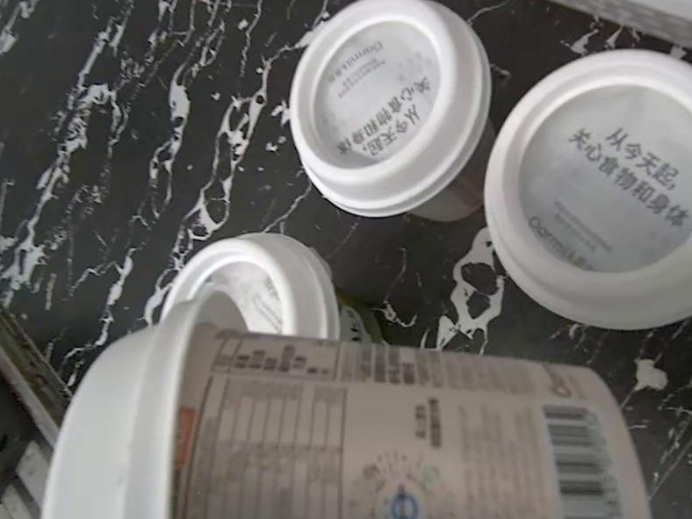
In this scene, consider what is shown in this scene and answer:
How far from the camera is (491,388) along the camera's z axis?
85mm

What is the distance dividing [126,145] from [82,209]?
5.1 cm

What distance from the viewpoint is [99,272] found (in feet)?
1.217

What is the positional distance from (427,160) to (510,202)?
32 millimetres

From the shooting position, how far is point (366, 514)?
6.9 centimetres

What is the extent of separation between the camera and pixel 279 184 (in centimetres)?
31.0

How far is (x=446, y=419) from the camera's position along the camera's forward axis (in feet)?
0.258

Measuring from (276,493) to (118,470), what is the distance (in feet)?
0.057

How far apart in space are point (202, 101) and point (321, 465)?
0.313 metres

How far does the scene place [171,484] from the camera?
66 millimetres

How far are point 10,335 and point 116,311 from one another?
0.363 ft

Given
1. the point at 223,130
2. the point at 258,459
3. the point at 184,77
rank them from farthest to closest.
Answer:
the point at 184,77
the point at 223,130
the point at 258,459

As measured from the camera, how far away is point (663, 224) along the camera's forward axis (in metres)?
0.150

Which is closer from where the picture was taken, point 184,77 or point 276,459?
point 276,459

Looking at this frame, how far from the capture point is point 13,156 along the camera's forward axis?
44.5 centimetres

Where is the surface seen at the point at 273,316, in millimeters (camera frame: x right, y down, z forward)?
(-25, 18, 206)

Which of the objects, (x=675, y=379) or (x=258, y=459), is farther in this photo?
(x=675, y=379)

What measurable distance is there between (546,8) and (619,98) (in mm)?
113

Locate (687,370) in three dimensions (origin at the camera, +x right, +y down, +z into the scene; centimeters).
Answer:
(11.8, 3.5, 20.2)

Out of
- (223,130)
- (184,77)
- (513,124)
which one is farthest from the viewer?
(184,77)

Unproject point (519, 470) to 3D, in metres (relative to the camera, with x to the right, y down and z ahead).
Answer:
(0.022, 0.025, 0.076)

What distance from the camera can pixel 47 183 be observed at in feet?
1.366

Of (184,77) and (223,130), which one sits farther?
(184,77)
